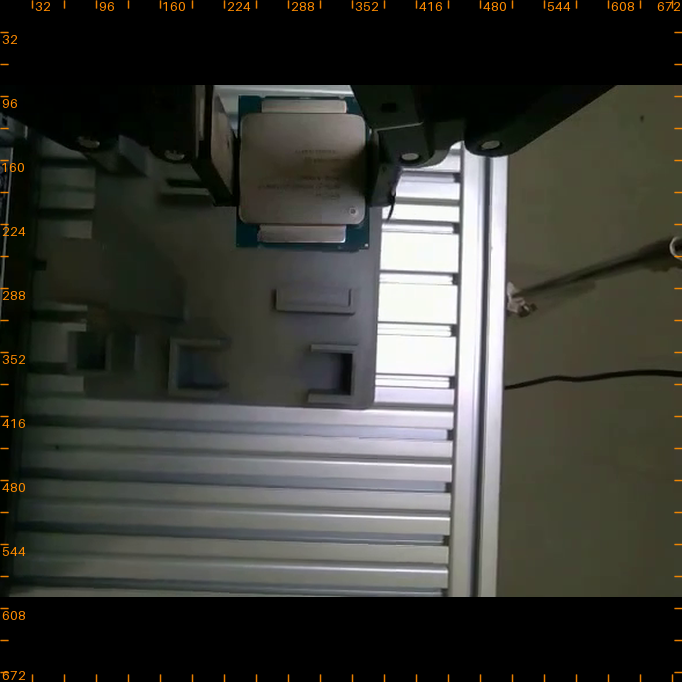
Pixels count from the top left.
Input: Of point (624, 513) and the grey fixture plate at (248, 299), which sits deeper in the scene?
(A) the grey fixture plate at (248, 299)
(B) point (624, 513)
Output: (B)
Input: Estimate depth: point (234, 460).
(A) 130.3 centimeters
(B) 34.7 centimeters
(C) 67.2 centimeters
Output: (B)
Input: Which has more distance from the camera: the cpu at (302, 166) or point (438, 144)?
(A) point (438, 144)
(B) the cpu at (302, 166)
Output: (B)
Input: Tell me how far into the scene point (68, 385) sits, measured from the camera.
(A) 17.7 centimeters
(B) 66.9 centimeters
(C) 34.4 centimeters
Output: (C)
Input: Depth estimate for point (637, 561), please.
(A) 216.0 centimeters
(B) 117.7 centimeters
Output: (B)
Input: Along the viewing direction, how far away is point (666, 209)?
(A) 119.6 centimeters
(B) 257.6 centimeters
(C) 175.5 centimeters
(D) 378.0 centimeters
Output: (A)
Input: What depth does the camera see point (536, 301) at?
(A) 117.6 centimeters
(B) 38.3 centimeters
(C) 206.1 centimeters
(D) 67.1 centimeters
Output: (A)
